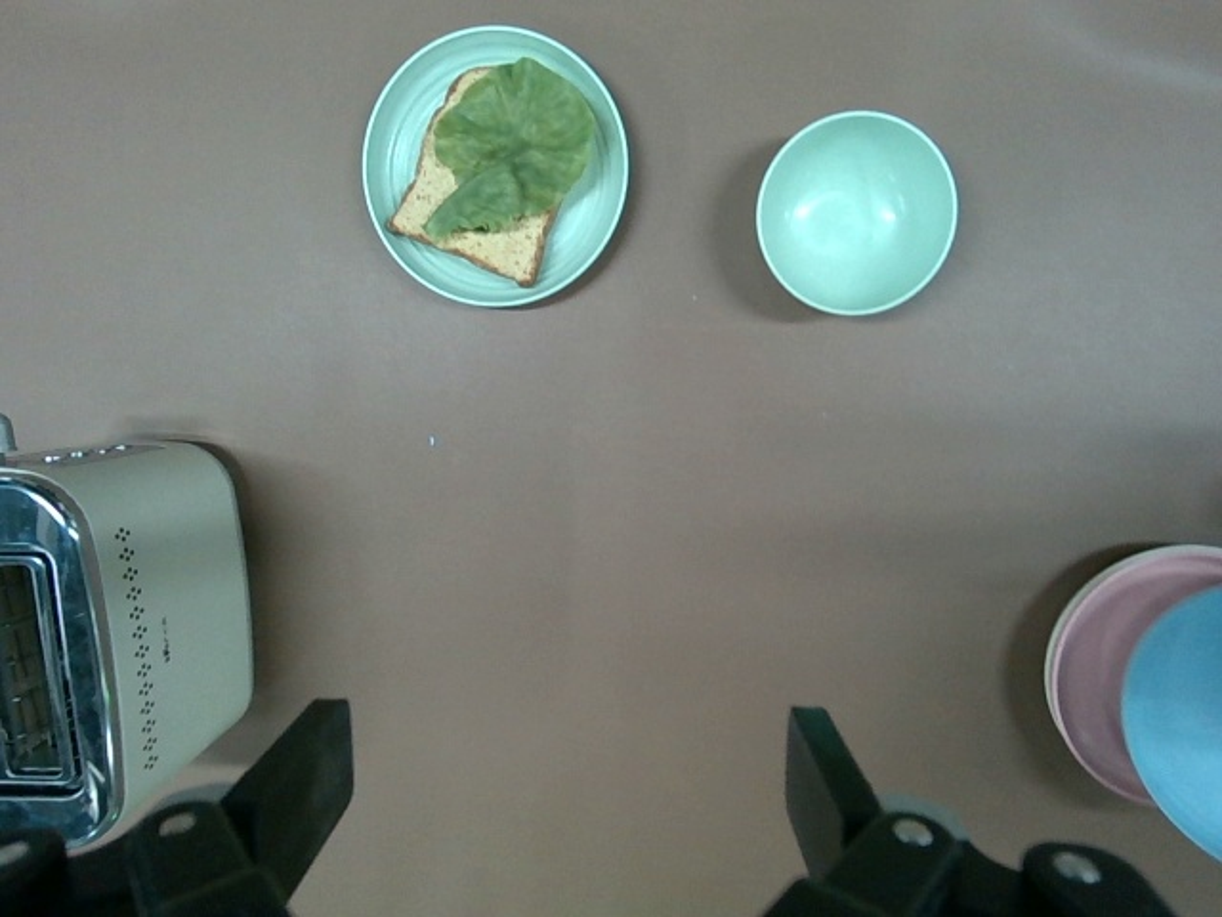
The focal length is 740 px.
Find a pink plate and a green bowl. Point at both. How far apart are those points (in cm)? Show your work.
Pink plate: at (1104, 619), depth ≈ 54.8 cm
Green bowl: at (860, 201), depth ≈ 53.5 cm
Difference across the image ≈ 36.0 cm
Depth difference = 54.8 - 53.5 = 1.3 cm
Total distance = √(difference across the image² + depth difference²) = √(36.0² + 1.3²) = 36.0 cm
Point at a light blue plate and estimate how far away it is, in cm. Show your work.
Pixel: (587, 218)
Opposite edges: (363, 167), (627, 167)
Size in pixels = 627 - 363 = 264 px
True size ≈ 19.7 cm
Distance = focal length × true size / size in pixels = 740 × 19.7 / 264 = 55.2 cm
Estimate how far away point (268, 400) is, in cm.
59.9
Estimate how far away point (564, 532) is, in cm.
59.8
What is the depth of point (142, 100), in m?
0.571
